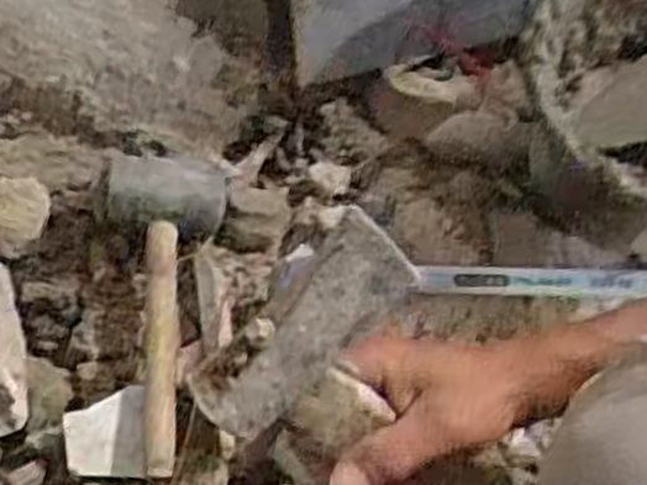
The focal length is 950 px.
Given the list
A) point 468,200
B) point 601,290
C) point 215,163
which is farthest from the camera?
point 215,163

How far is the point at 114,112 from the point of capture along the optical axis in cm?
90.2

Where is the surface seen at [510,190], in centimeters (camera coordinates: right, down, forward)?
(16.3, -4.5, 84.2)

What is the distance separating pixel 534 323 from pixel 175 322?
299mm

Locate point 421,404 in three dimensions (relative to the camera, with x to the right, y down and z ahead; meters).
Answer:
(0.044, 0.073, 0.432)

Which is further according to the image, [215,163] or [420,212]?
[215,163]

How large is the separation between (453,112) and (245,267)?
239mm

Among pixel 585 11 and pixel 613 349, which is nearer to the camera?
pixel 613 349

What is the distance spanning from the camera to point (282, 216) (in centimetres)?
87.4

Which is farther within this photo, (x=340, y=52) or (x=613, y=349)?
(x=340, y=52)

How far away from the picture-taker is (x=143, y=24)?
0.833 metres

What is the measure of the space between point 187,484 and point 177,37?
392 mm

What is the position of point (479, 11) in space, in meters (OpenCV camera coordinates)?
(0.150, -0.222, 0.926)

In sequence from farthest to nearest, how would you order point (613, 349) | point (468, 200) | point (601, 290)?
point (468, 200) > point (601, 290) > point (613, 349)

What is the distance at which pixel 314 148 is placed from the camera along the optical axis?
0.946m

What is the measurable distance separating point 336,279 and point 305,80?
0.578m

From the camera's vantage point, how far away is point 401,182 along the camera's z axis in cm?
86.5

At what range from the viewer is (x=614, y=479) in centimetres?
34.7

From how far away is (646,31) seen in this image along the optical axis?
0.814 meters

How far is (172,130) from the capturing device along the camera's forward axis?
36.48 inches

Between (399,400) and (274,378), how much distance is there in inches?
3.12

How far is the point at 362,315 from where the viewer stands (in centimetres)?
38.7

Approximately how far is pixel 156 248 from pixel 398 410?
482 millimetres
